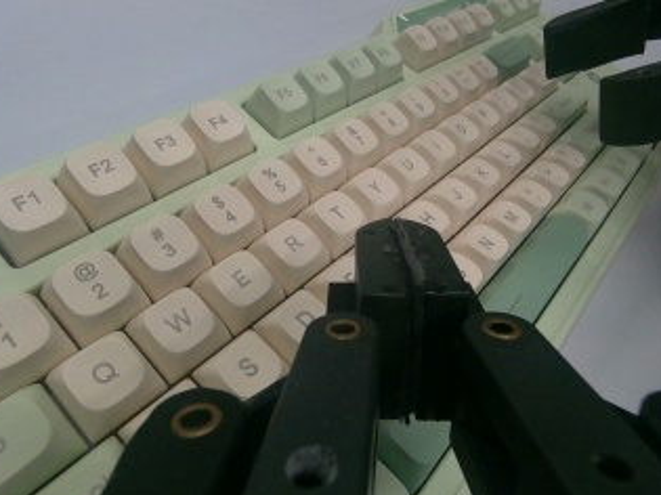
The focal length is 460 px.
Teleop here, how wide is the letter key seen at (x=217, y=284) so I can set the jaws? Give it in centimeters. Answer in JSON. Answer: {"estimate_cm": 1.6}
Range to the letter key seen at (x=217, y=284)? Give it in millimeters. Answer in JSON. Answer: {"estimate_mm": 110}
